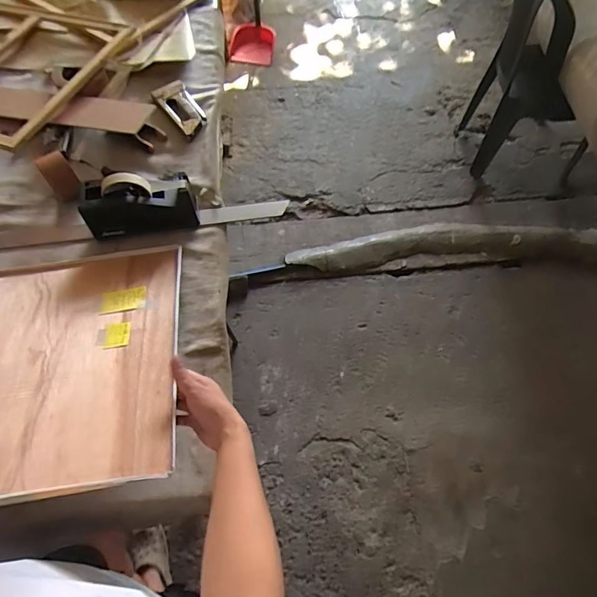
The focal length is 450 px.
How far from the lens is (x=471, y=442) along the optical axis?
55.83 inches

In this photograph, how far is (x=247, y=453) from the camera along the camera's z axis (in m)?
0.54

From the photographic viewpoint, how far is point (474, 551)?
4.238ft

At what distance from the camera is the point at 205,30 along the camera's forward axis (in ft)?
3.89

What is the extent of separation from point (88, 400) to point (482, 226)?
164.4cm

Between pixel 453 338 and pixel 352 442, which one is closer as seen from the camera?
pixel 352 442

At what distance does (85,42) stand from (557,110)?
158.3cm

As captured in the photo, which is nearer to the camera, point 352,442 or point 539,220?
point 352,442

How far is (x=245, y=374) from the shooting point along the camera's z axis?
1.53m

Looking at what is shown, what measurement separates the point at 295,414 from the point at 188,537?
471 millimetres

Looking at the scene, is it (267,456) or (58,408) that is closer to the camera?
(58,408)

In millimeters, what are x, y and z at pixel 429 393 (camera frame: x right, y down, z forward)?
(439, 318, 1498)

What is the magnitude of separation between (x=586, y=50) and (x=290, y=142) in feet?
3.73

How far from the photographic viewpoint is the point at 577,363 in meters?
1.51

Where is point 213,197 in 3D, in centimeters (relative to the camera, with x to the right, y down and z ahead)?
(-17.6, -20.9, 92.6)

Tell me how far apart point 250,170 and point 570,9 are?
1.29 m

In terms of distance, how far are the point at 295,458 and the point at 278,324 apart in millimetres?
471

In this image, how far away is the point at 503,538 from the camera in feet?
4.31

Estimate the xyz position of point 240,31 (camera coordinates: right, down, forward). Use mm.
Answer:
(-305, -1393, 2328)

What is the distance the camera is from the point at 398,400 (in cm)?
148.3

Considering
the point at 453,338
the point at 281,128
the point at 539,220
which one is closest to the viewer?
the point at 453,338

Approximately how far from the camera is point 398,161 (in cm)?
200.6

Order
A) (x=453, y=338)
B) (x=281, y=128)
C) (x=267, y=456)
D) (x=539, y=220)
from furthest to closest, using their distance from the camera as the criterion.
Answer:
(x=281, y=128) > (x=539, y=220) > (x=453, y=338) > (x=267, y=456)
